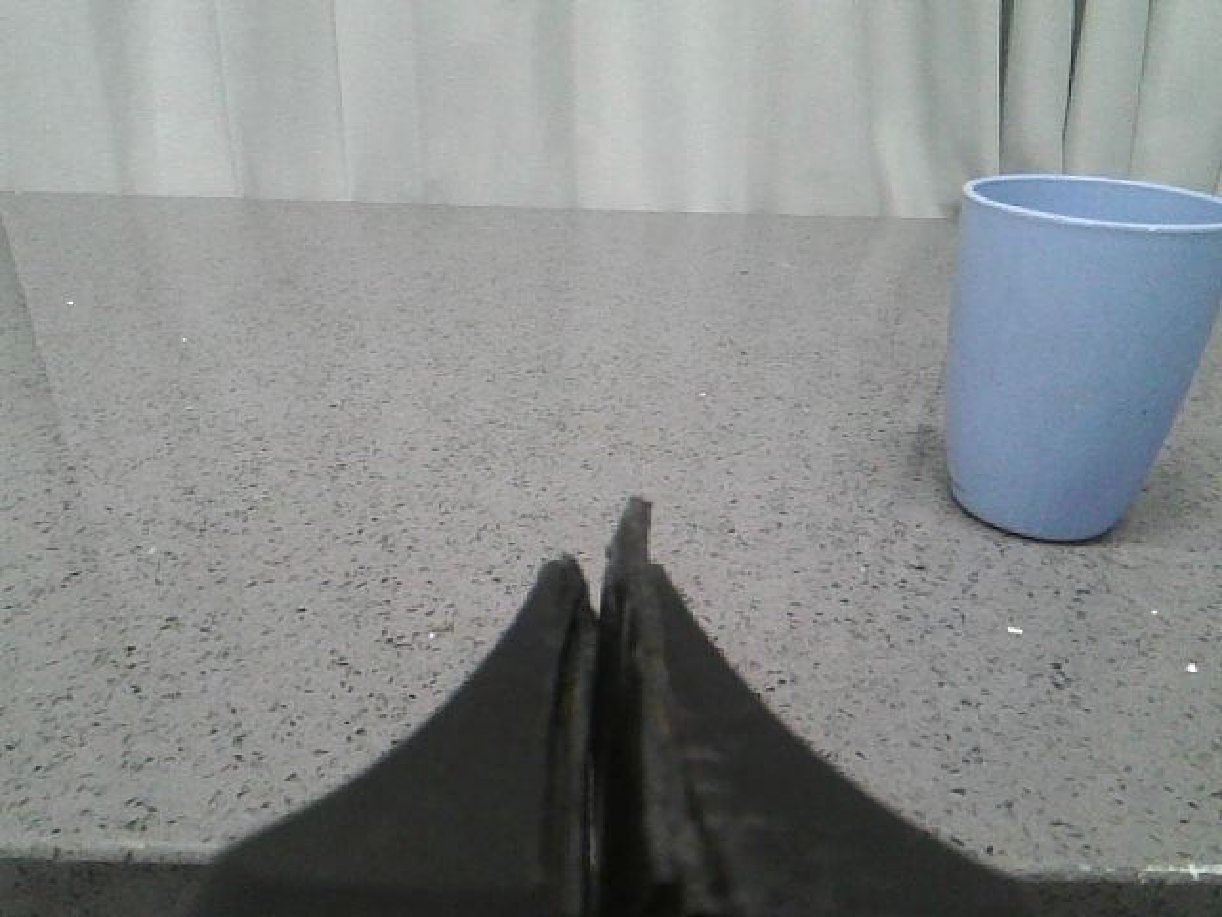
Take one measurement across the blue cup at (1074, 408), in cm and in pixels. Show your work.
Real size ≈ 12.2 cm
Opposite edges: (1061, 539), (1099, 178)
Size in pixels = √((1099 - 1061)² + (539 - 178)²) = 363 px
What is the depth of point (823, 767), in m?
0.075
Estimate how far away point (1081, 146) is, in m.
0.750
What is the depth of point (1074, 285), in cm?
26.3
